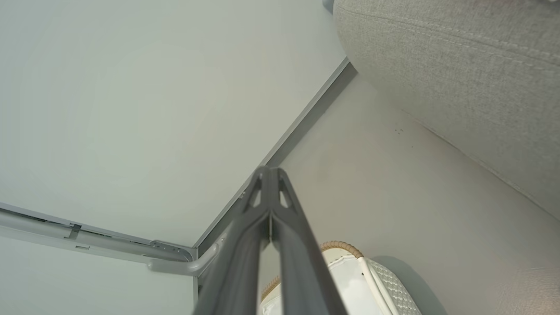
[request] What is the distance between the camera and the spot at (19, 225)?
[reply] 651 mm.
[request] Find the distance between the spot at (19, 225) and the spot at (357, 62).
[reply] 952 mm.
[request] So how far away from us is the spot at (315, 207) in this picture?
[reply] 695 mm.
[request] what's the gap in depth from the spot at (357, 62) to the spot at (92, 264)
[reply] 306 mm.
